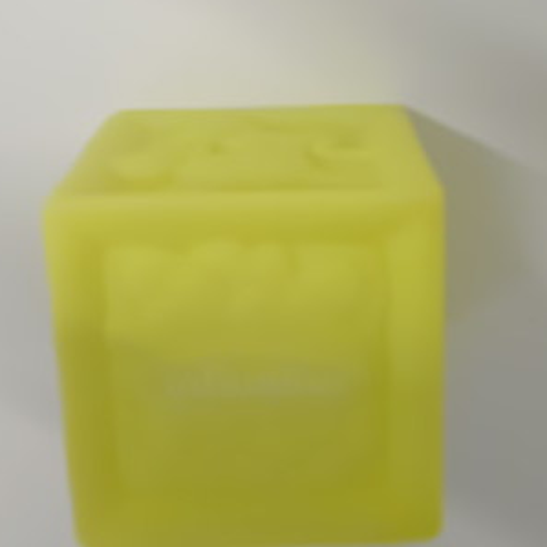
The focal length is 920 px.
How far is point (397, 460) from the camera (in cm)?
13.5
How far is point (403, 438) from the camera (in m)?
0.134
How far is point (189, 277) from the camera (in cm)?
12.8
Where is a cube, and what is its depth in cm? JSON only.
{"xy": [246, 258], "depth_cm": 12.8}
